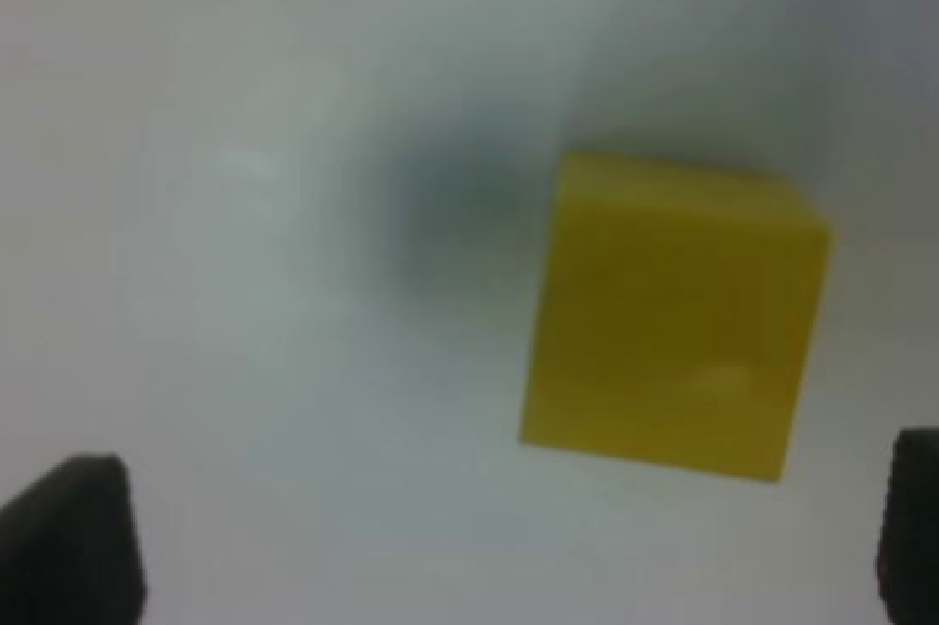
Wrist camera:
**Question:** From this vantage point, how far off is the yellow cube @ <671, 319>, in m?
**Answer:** The estimated depth of the yellow cube @ <671, 319> from the camera is 0.142 m.

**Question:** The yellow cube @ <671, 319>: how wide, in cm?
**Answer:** From the image, the width of the yellow cube @ <671, 319> is estimated at 3.7 cm.

